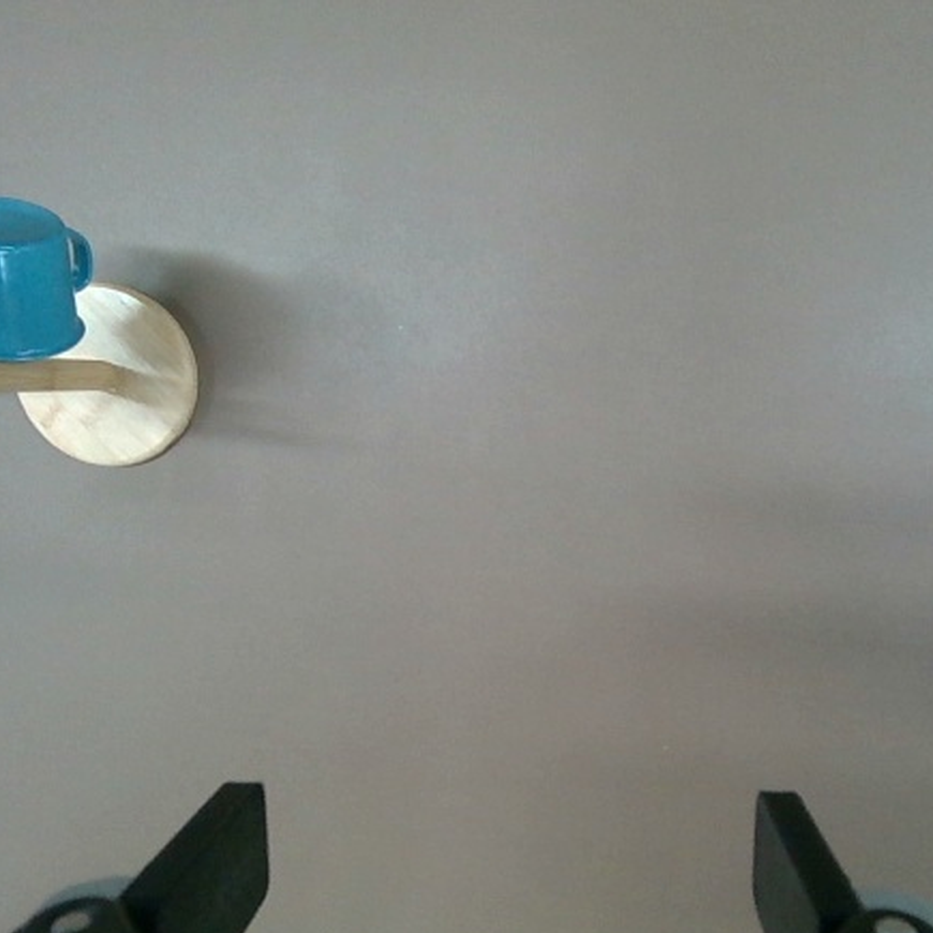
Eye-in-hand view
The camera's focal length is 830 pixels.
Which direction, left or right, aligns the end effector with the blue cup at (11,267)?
Left

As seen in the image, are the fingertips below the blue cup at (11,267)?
Yes

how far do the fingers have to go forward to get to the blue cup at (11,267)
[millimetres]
296 mm

